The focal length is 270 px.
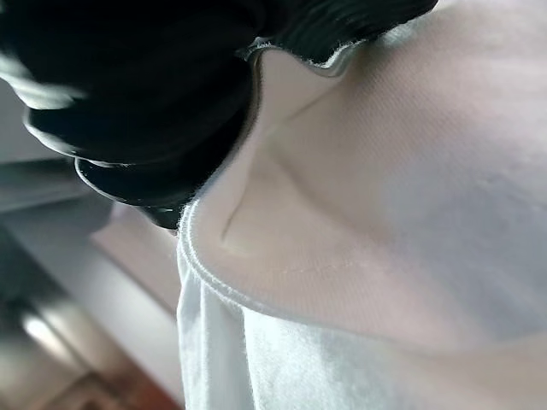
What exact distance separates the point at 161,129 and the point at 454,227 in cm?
7.1

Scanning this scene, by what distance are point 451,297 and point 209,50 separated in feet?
0.250

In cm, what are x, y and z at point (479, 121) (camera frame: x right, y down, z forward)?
(5.3, -2.4, 6.5)

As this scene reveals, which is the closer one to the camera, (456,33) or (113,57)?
(113,57)

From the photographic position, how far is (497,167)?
6.3 centimetres

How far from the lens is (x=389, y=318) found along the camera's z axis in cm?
6.4

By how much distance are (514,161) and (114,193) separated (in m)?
0.093

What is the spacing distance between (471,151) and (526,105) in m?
0.018

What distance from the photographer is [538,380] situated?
59mm

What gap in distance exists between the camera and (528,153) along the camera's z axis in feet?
0.200

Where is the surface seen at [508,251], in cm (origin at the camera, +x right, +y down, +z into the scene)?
(5.6, 0.7, 6.0)

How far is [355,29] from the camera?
64 mm

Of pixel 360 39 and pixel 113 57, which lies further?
pixel 360 39

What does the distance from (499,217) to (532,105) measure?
30 mm

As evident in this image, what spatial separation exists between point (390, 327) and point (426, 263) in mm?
19

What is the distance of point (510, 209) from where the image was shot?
0.061 m

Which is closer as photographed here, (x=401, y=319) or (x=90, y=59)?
(x=90, y=59)

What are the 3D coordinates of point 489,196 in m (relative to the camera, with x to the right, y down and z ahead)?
(0.054, -0.005, 0.063)

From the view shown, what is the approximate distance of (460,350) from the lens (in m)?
0.061

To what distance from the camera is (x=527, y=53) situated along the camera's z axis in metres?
0.068

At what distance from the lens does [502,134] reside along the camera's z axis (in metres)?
0.064
